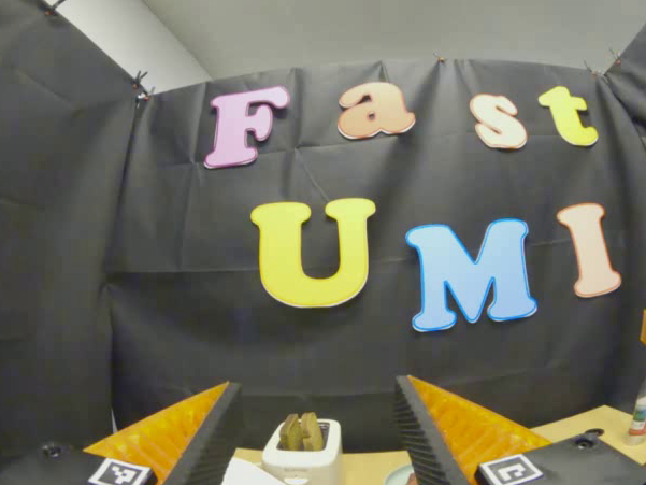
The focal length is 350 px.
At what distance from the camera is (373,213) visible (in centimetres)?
93.4

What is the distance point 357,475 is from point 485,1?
2829mm

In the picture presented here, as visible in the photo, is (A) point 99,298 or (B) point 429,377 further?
(A) point 99,298

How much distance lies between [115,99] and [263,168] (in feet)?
2.520

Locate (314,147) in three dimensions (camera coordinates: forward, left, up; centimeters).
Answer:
(104.0, 2.6, 33.7)

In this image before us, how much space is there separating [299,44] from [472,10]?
143.0 cm

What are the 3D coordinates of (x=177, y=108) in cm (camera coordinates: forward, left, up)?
(122.2, 59.5, 62.5)

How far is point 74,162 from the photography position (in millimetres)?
908

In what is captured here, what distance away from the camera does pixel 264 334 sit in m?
0.897

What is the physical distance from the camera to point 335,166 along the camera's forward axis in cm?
100.9

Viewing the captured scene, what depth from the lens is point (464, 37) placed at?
2.000 m

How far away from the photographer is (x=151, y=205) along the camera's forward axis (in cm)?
109.4

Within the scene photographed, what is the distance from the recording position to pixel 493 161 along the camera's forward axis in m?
0.876

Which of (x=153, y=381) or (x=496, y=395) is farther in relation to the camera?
(x=153, y=381)

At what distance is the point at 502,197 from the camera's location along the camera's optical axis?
2.766 ft

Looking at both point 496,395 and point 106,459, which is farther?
point 496,395

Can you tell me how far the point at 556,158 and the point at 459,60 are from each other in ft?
1.790

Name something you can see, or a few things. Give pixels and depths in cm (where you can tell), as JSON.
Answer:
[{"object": "small bottle", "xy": [645, 402]}, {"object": "white toaster", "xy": [301, 472], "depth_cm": 46.6}]
